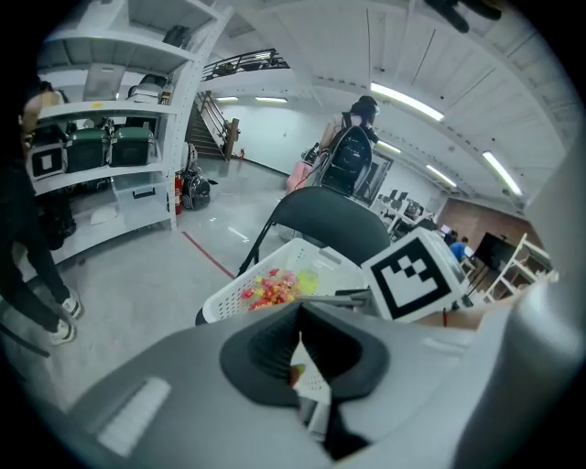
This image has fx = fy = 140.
[request] The spot at pixel x=396, y=224 vs the spot at pixel x=208, y=289: is the first one farther from the camera?
[reply] yes
[request] Quick one: depth of the spot at pixel x=296, y=147, in feet?
[reply] 12.6ft
[request] Which of the spot at pixel x=302, y=289 or the spot at pixel x=255, y=146 is the shorter distance from the camera?
[reply] the spot at pixel x=302, y=289
[request] between the spot at pixel x=255, y=113 and the spot at pixel x=200, y=151 which is further from camera
[reply] the spot at pixel x=255, y=113
[request] Between the spot at pixel x=302, y=289 and the spot at pixel x=396, y=224, how far is it, in feet?
[reply] 10.8ft
